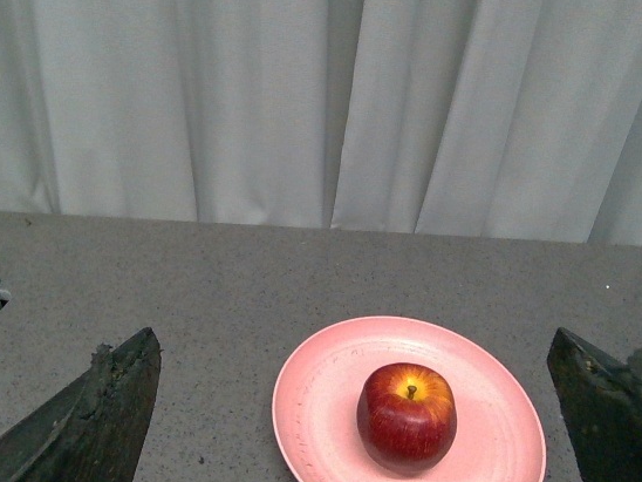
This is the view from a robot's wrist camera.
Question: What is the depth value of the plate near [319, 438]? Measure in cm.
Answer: Roughly 39.0 cm.

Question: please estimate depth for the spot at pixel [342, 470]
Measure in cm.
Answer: Close to 36.8 cm.

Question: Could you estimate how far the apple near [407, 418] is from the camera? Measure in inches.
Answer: Roughly 13.1 in from the viewpoint.

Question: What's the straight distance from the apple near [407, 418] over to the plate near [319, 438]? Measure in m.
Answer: That's roughly 0.094 m.

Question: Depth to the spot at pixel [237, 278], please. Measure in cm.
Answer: About 58.8 cm from the camera.

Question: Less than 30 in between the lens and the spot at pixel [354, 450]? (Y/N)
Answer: Y

